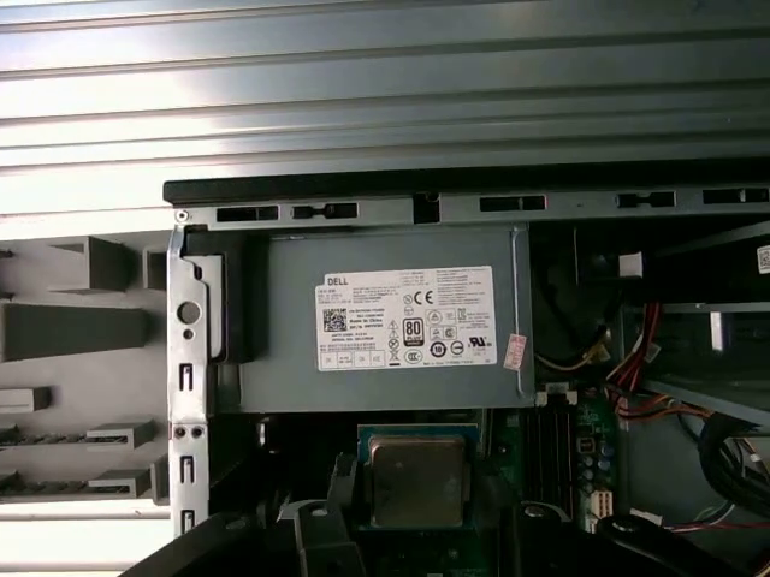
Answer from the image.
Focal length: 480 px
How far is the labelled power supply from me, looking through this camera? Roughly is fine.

Approx. 0.21 metres.

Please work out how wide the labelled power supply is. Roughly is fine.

Approx. 0.08 metres.

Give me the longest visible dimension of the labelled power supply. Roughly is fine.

Approx. 0.12 metres.

